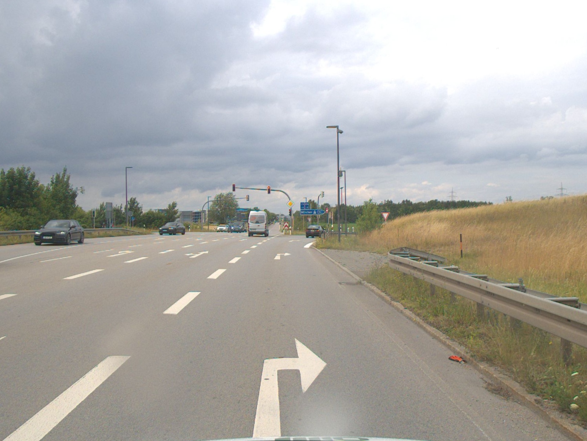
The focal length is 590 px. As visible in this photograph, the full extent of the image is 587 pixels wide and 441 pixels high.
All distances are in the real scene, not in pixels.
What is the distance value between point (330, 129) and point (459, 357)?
29410 mm

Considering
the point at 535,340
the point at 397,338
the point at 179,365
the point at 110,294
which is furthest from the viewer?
the point at 110,294

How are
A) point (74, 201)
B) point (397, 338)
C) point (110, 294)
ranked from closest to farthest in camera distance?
point (397, 338) → point (110, 294) → point (74, 201)

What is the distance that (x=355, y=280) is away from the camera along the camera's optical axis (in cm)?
1623

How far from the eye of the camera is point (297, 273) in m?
18.4

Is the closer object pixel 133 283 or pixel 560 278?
pixel 560 278

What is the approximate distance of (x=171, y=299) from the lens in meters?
12.0

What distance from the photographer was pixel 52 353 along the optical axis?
22.9 feet

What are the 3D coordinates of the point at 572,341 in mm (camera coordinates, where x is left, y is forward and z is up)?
(-2457, 5231, -1016)

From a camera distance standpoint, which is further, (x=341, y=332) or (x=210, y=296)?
(x=210, y=296)

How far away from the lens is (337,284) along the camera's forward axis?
1538cm

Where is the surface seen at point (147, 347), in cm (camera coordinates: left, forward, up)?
(184, 745, -152)

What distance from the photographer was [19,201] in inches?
1991

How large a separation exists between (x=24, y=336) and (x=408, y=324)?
5.61 metres

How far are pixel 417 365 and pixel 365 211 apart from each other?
40052mm

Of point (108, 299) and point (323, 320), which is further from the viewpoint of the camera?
point (108, 299)

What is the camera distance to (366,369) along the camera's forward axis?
640 cm

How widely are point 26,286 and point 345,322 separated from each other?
8.55 metres

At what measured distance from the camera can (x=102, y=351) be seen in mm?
7146

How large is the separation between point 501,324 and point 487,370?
2.03 meters

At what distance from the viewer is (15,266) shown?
20.1 m

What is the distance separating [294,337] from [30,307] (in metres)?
5.41

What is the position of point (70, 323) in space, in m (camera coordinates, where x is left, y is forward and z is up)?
(3.42, 9.07, -1.50)
